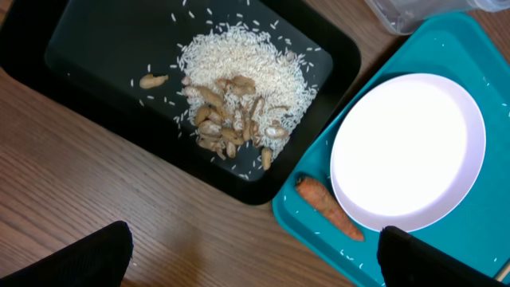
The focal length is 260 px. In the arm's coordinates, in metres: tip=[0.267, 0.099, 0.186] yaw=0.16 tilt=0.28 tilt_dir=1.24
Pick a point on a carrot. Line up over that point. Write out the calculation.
Carrot: pixel (314, 192)
Going straight down, the gripper lands at: (232, 139)
Error right in the image ≈ 0.086 m
Error up in the image ≈ -0.056 m
Image right, in the arm's axes = (cos(yaw), sin(yaw)) = (cos(0.16), sin(0.16)) = (0.987, 0.159)
Image up, in the arm's axes = (-sin(yaw), cos(yaw)) = (-0.159, 0.987)
Move = error right · image right + error up · image up = 0.086 · (0.987, 0.159) + (-0.056) · (-0.159, 0.987) = (0.094, -0.042) m
New position = tip + move = (0.267, 0.099) + (0.094, -0.042) = (0.361, 0.057) m
Distance to move = √(0.094² + (-0.042)²) = 0.103 m
Lined up to begin with (within 0.02 m)? 0.103 ≥ 0.02, so no
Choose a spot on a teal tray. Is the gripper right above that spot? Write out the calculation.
Teal tray: pixel (449, 50)
Going straight down, the gripper lands at: (232, 139)
Error right in the image ≈ 0.244 m
Error up in the image ≈ 0.095 m
Image right, in the arm's axes = (cos(yaw), sin(yaw)) = (cos(0.16), sin(0.16)) = (0.987, 0.159)
Image up, in the arm's axes = (-sin(yaw), cos(yaw)) = (-0.159, 0.987)
Move = error right · image right + error up · image up = 0.244 · (0.987, 0.159) + 0.095 · (-0.159, 0.987) = (0.226, 0.133) m
New position = tip + move = (0.267, 0.099) + (0.226, 0.133) = (0.493, 0.232) m
Distance to move = √(0.226² + 0.133²) = 0.262 m
Lined up (within 0.02 m)? 0.262 ≥ 0.02, so no
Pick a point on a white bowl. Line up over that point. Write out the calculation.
White bowl: pixel (408, 155)
Going straight down, the gripper lands at: (232, 139)
Error right in the image ≈ 0.210 m
Error up in the image ≈ -0.025 m
Image right, in the arm's axes = (cos(yaw), sin(yaw)) = (cos(0.16), sin(0.16)) = (0.987, 0.159)
Image up, in the arm's axes = (-sin(yaw), cos(yaw)) = (-0.159, 0.987)
Move = error right · image right + error up · image up = 0.210 · (0.987, 0.159) + (-0.025) · (-0.159, 0.987) = (0.211, 0.009) m
New position = tip + move = (0.267, 0.099) + (0.211, 0.009) = (0.478, 0.108) m
Distance to move = √(0.211² + 0.009²) = 0.211 m
Lined up to begin with (within 0.02 m)? 0.211 ≥ 0.02, so no
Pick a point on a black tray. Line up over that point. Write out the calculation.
Black tray: pixel (94, 60)
Going straight down, the gripper lands at: (232, 139)
Error right in the image ≈ -0.131 m
Error up in the image ≈ 0.079 m
Image right, in the arm's axes = (cos(yaw), sin(yaw)) = (cos(0.16), sin(0.16)) = (0.987, 0.159)
Image up, in the arm's axes = (-sin(yaw), cos(yaw)) = (-0.159, 0.987)
Move = error right · image right + error up · image up = -0.131 · (0.987, 0.159) + 0.079 · (-0.159, 0.987) = (-0.142, 0.057) m
New position = tip + move = (0.267, 0.099) + (-0.142, 0.057) = (0.125, 0.156) m
Distance to move = √((-0.142)² + 0.057²) = 0.153 m
Lined up to begin with (within 0.02 m)? 0.153 ≥ 0.02, so no
